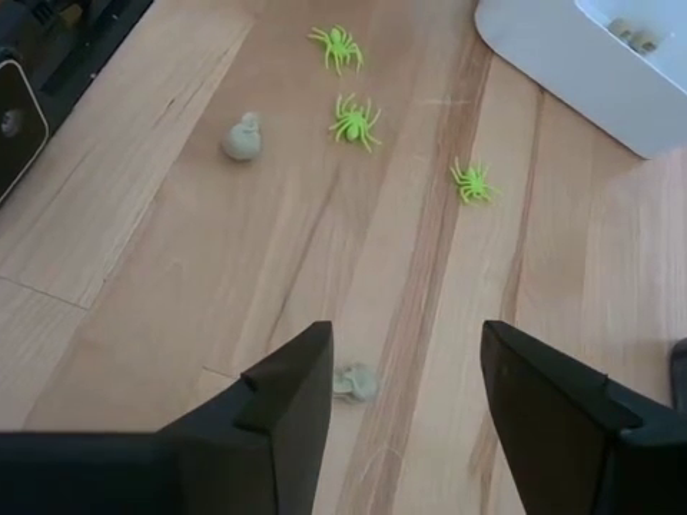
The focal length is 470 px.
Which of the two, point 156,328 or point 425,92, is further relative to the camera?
point 425,92

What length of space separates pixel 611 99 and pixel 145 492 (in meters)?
0.355

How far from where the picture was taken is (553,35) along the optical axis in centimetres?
28.3

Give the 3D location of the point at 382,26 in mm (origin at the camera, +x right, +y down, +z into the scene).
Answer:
(24, -140, 282)

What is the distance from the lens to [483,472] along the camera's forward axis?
8.41 inches

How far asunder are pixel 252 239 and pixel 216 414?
0.489ft

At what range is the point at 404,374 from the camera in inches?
8.46

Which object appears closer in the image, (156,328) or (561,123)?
(156,328)

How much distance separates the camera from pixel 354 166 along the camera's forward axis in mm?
241

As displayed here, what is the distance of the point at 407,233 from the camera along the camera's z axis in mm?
240

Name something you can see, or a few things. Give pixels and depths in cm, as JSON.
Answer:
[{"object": "small tan trinket", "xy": [357, 382], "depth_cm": 20.5}]

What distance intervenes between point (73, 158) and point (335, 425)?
15.3 centimetres

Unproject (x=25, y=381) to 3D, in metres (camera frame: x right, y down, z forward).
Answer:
(-0.109, 0.042, 0.163)

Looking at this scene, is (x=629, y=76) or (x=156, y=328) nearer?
(x=156, y=328)

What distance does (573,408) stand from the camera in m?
0.066

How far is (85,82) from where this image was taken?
20.4 centimetres

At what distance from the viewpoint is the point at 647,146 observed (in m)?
0.329

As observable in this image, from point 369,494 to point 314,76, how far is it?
205mm
